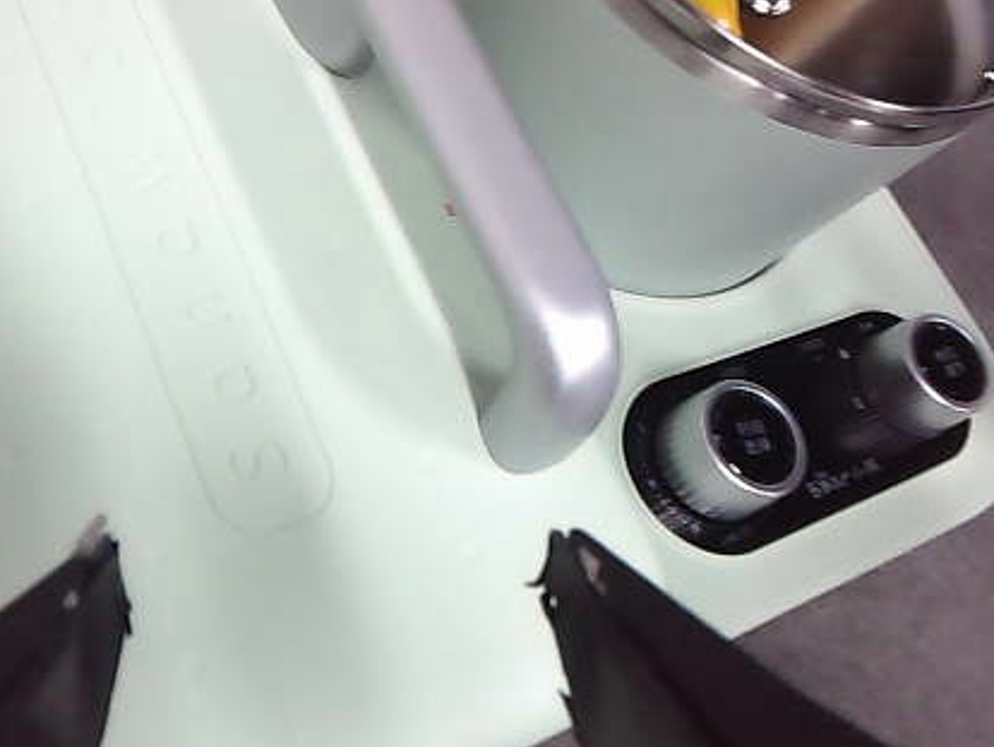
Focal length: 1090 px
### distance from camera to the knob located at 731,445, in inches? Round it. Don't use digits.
eleven inches

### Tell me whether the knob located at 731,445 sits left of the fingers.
no

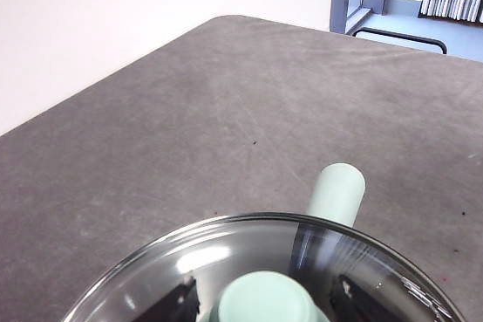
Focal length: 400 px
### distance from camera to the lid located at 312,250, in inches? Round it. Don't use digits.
seven inches

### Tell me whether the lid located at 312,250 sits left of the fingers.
no

